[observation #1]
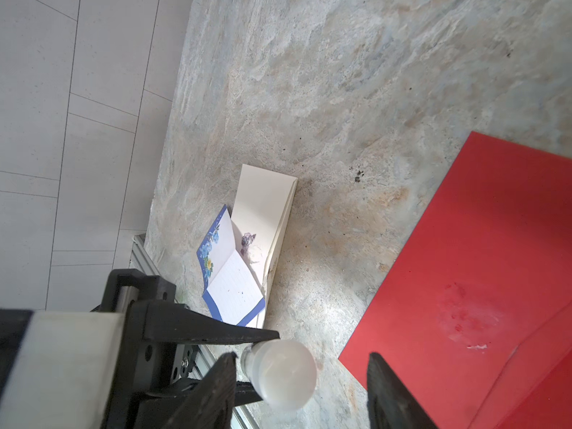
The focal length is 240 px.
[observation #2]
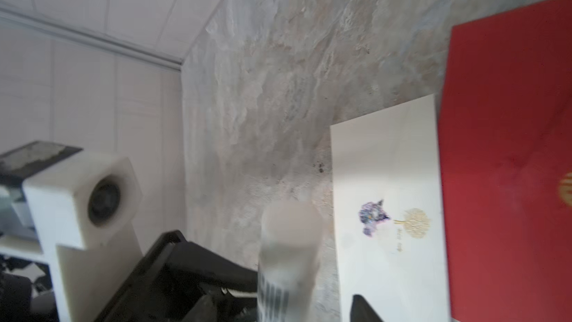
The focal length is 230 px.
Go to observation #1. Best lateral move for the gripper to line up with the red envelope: right.
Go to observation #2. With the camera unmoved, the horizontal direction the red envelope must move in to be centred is left.
